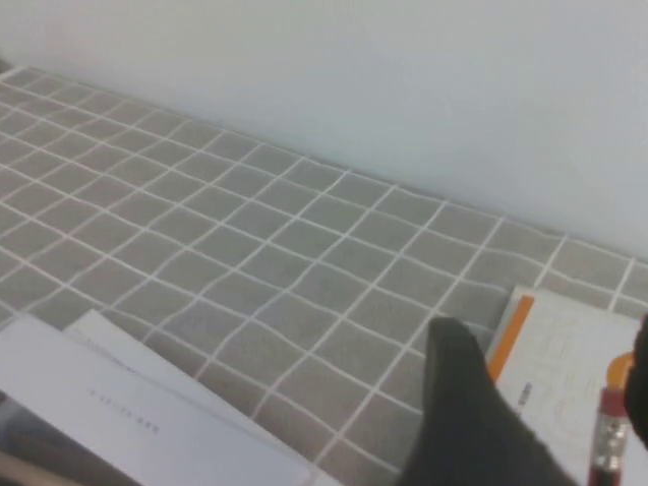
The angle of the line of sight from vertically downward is 52°.
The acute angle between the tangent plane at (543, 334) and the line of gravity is 89°.
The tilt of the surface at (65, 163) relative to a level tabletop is 0°.
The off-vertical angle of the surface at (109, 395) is 88°.
